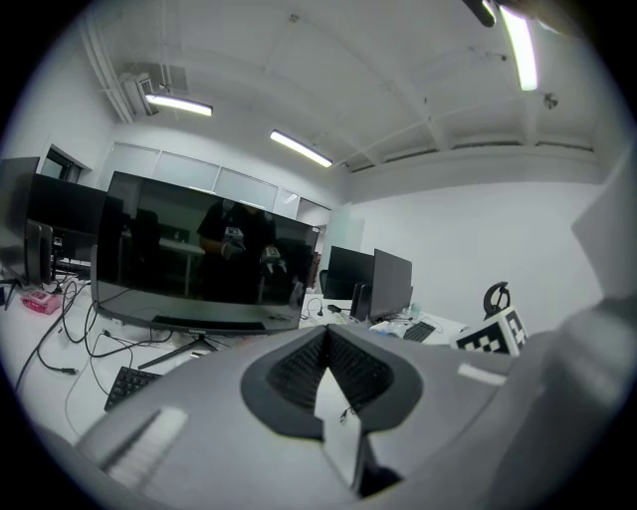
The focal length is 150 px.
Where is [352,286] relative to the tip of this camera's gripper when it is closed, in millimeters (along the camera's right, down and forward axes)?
(228, 192, 962)

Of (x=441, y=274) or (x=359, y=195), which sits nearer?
(x=441, y=274)

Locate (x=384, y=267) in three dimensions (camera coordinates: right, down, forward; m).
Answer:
(0.355, 0.080, 0.790)

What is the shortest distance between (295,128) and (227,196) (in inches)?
77.42

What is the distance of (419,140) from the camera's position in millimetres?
2089

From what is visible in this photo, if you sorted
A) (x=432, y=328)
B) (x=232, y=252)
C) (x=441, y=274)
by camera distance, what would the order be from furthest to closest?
(x=441, y=274)
(x=432, y=328)
(x=232, y=252)

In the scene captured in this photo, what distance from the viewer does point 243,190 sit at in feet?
8.039

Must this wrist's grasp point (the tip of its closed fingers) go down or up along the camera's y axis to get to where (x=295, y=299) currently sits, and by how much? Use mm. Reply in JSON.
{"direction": "down", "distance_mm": 96}

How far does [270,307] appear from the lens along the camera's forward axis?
1.378 feet

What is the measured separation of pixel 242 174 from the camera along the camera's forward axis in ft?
7.874

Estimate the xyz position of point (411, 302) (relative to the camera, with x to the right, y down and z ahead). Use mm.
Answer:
(1371, 745, 2001)

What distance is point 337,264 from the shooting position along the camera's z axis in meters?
1.007

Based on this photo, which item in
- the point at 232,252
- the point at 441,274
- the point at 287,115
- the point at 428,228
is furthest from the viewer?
the point at 287,115

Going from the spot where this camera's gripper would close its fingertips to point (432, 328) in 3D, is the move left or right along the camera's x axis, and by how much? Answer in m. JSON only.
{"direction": "right", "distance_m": 0.785}

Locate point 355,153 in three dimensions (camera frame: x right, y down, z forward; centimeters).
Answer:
(60.9, -172.5, 228.7)

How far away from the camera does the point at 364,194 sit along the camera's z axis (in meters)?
3.257

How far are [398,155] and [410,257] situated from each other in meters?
2.141

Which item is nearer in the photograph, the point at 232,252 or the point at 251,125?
the point at 232,252

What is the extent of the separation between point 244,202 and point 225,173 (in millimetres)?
642

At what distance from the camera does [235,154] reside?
2.259m

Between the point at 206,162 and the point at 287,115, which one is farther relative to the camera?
the point at 287,115

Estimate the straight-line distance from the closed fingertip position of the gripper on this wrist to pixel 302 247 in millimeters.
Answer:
363

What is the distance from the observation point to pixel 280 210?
2872 millimetres

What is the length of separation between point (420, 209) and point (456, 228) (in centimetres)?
66.2

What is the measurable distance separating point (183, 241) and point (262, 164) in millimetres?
2966

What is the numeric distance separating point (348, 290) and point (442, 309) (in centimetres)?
163.8

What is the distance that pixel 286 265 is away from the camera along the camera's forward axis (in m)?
0.436
